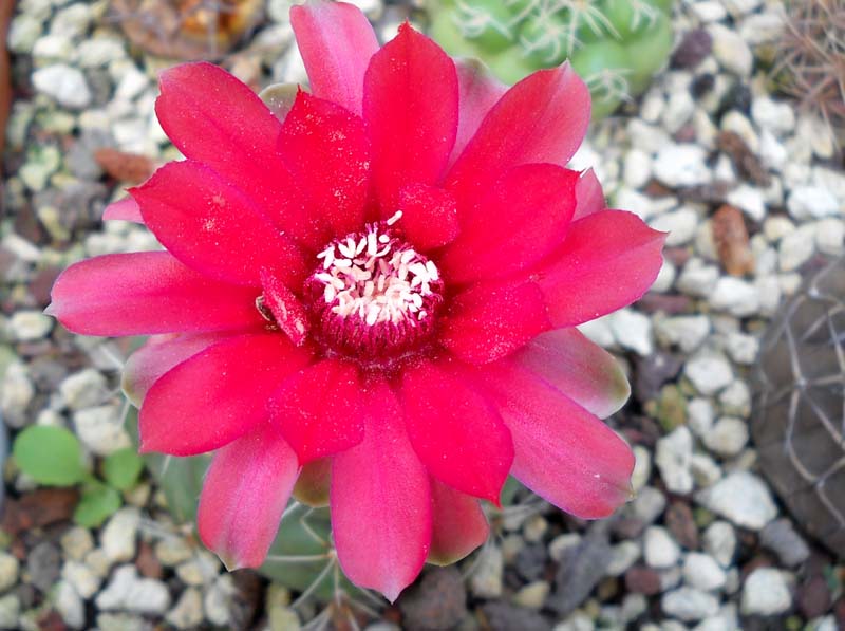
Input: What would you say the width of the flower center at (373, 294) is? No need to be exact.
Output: About 1 centimeter.
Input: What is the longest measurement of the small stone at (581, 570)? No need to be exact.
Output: About 1 centimeter.
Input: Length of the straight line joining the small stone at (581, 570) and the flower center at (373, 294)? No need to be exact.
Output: About 6 centimeters.
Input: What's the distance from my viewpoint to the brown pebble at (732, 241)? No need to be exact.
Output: About 17 centimeters.
